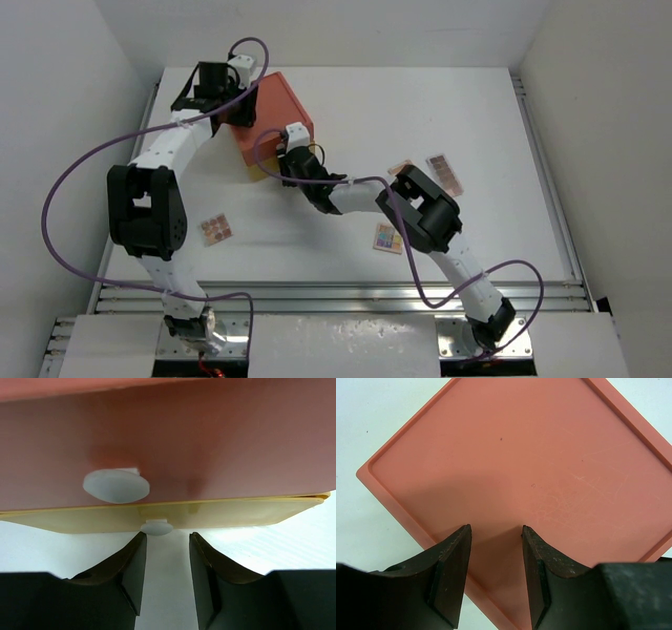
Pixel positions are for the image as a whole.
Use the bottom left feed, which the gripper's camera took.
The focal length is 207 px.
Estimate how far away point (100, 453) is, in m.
0.063
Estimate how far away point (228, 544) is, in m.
0.168
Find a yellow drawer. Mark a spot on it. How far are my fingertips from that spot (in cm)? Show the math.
Where the fingertips would meet: at (168, 536), depth ~ 14.9 cm
Yellow drawer: at (220, 511), depth ~ 12.5 cm
Forward = object depth - fingertip depth = 12.5 - 14.9 = -2.4 cm
Right of the fingertips ~ 3.2 cm
Down from the fingertips ~ -1.9 cm
Straight-line distance = sqrt(forward**2 + right**2 + down**2) = sqrt((-2.4)**2 + 3.2**2 + (-1.9)**2) = 4.4 cm
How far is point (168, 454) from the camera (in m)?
0.065
